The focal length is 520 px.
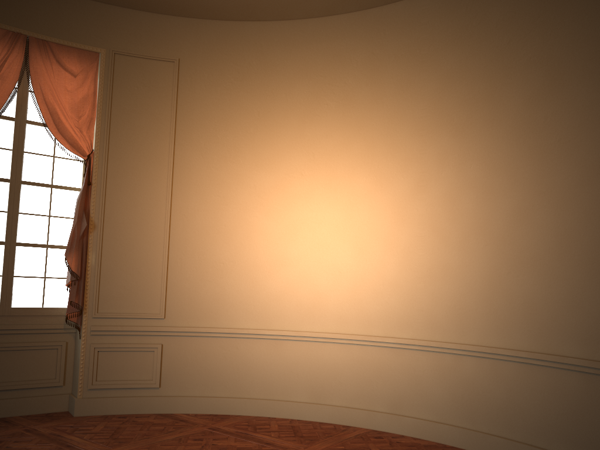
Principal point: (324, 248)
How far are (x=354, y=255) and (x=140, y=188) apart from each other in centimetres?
237

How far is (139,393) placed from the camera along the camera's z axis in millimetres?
5344

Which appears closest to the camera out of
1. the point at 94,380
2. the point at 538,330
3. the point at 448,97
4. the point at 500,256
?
the point at 538,330

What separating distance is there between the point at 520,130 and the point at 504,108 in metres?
0.27

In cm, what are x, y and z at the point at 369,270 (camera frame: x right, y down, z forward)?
(45, 22, 517)

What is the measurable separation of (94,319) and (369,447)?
301cm

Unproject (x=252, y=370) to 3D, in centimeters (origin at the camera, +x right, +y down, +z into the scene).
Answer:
(-74, 127, 544)

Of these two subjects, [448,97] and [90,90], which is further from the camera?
[90,90]

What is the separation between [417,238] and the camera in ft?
16.2

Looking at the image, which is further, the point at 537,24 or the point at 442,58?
the point at 442,58

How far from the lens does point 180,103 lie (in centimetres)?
564

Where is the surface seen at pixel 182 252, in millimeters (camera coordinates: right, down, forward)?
(-1505, 41, 5526)

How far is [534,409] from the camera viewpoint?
4.04 metres

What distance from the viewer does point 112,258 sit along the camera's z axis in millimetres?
5358

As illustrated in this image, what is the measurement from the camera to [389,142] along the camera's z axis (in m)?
5.19

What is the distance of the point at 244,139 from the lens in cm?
565

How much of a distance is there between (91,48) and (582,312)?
524 cm

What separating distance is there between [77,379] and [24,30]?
3483 mm

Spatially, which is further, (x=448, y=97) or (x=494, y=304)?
(x=448, y=97)

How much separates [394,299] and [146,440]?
100 inches

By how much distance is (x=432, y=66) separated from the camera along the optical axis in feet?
16.4

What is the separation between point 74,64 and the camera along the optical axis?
535 centimetres

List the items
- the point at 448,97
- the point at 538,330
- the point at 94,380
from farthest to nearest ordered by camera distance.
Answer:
the point at 94,380 → the point at 448,97 → the point at 538,330
